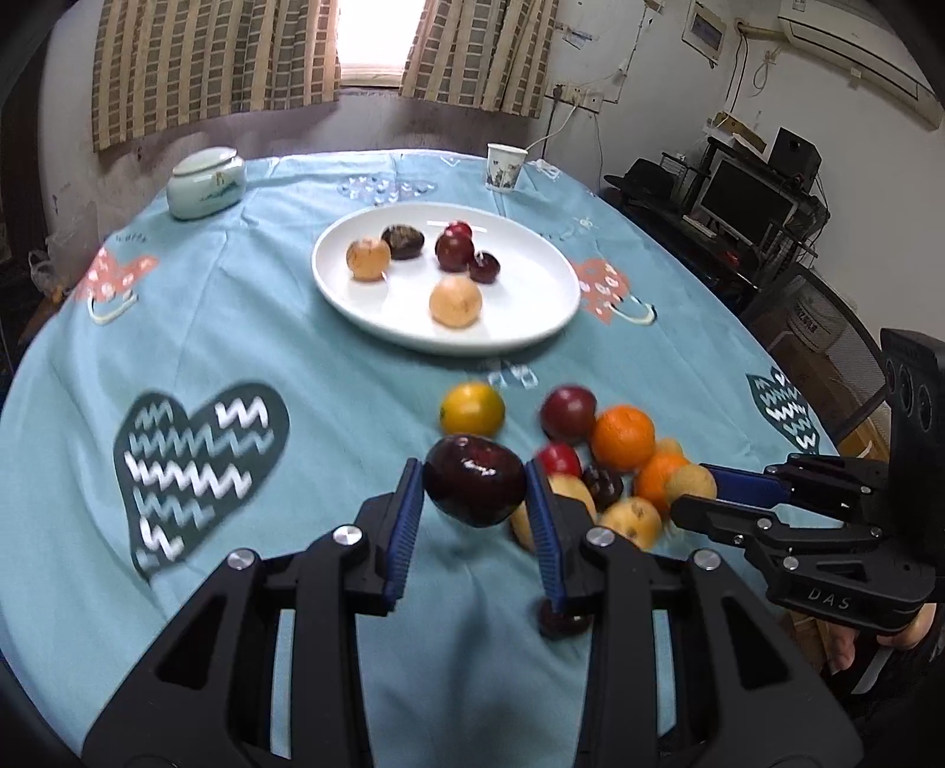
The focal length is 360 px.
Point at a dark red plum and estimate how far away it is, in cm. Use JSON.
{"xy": [473, 480], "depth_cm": 10.3}
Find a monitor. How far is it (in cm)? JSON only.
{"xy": [747, 200], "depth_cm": 104.0}
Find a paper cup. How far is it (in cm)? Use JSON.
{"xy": [505, 168], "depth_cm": 55.6}
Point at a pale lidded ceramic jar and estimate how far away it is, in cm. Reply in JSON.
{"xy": [205, 181], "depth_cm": 34.8}
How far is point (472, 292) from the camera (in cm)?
28.9
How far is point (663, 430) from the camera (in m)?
0.270
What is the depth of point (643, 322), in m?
0.377
